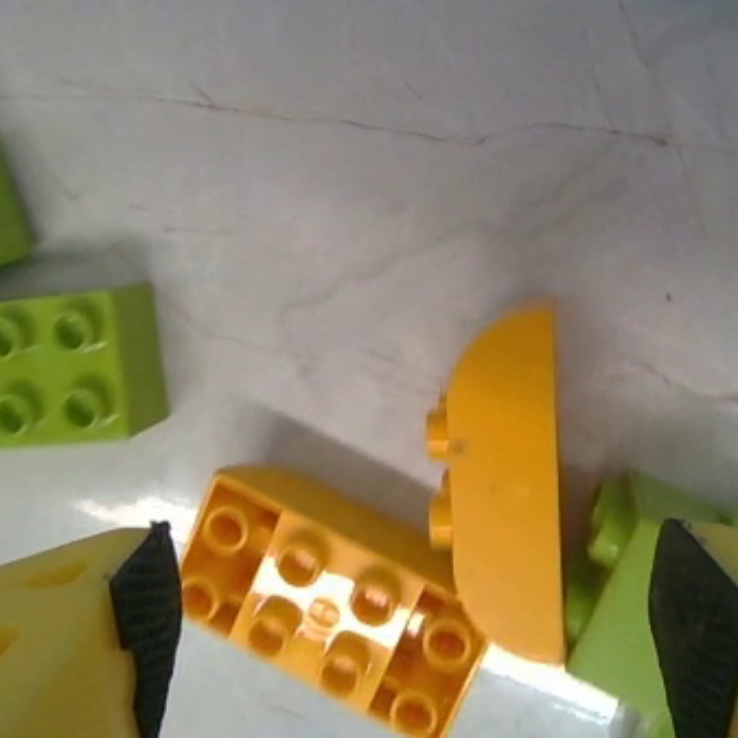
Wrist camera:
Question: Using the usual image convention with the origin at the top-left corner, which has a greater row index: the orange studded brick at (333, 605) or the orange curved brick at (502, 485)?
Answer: the orange studded brick

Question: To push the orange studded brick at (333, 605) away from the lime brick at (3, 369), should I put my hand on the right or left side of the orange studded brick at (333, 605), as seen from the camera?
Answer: left

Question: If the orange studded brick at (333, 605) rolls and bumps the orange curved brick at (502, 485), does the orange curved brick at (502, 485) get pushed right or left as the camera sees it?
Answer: right

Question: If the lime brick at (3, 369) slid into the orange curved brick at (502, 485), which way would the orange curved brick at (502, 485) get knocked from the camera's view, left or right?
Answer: right

